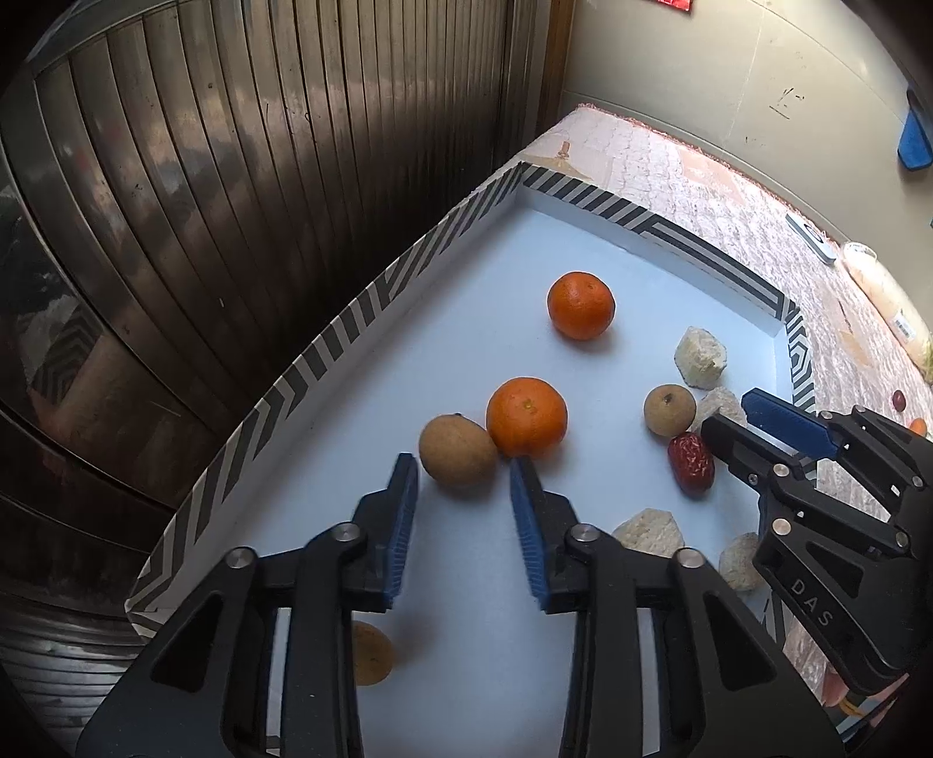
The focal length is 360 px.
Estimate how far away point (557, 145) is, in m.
0.321
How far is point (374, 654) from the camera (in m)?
0.086
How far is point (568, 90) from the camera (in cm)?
55.8
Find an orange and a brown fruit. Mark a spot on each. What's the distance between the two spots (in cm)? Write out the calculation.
Orange: pixel (526, 414), depth: about 12.5 cm
Brown fruit: pixel (669, 403), depth: about 13.5 cm
Gap in the image plane: about 6.6 cm
Depth gap = 13.5 - 12.5 = 1.0 cm
Straight-line distance = sqrt(gap in the image plane^2 + depth gap^2) = sqrt(6.6^2 + 1.0^2) = 6.7 cm
